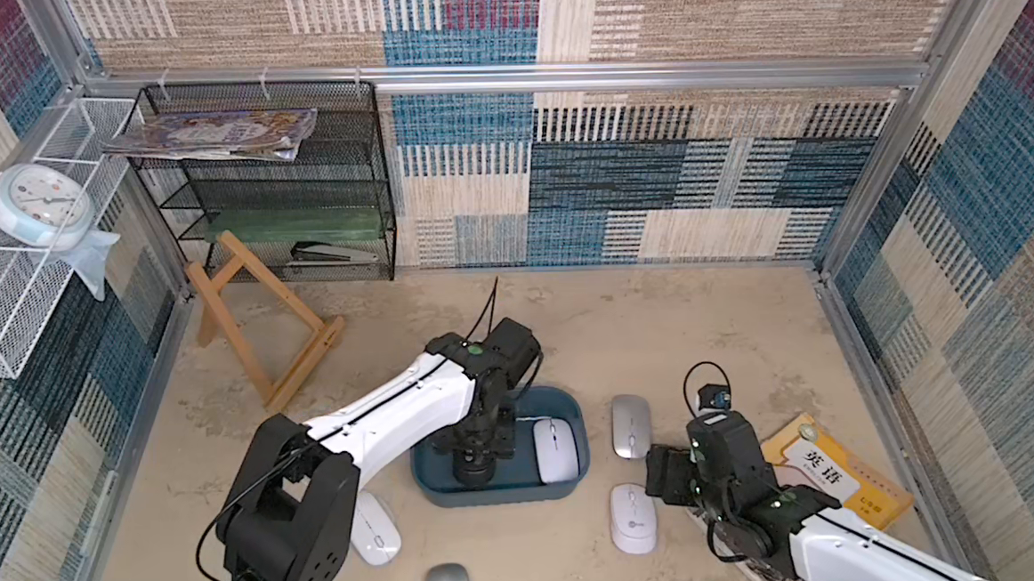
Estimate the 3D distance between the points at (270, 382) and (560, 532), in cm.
47.8
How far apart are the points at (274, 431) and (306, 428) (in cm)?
2.5
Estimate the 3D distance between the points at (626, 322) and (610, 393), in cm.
15.9
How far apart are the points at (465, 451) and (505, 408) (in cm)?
7.6
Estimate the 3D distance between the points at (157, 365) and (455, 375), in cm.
73.8
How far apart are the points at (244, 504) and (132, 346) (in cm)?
68.6
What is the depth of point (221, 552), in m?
0.547
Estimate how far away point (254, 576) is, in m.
0.561
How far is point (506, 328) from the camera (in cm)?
77.8
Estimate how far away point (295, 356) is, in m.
1.056
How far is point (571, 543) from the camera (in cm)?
90.8
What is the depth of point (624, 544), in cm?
88.9
